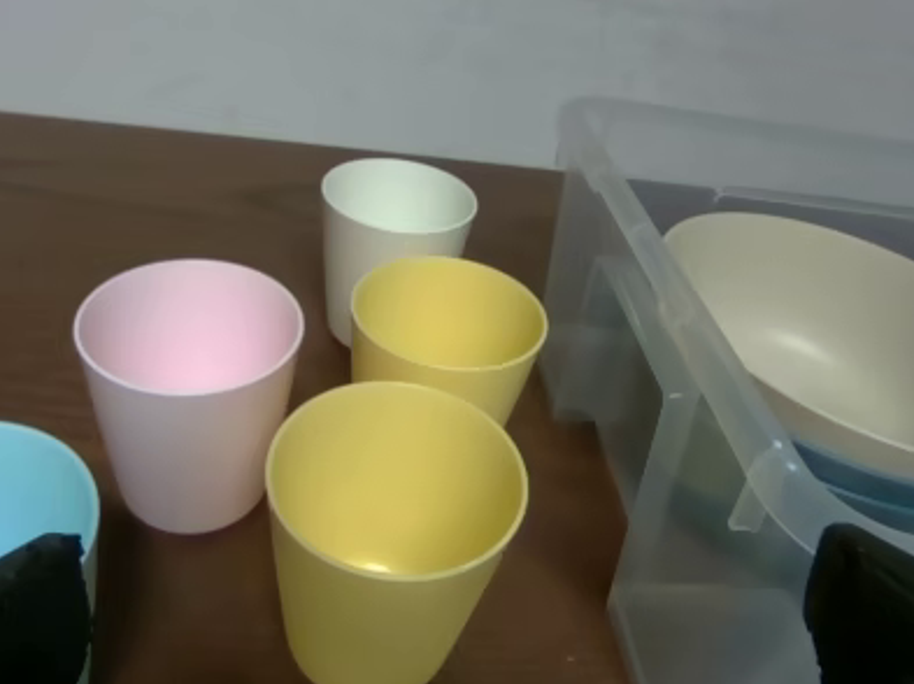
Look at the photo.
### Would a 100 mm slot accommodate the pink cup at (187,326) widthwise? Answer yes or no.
yes

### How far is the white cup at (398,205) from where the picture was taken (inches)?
15.3 in

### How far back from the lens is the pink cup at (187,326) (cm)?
29.4 cm

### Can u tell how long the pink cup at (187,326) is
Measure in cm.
10.0 cm

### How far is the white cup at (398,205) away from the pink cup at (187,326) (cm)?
13.7 cm

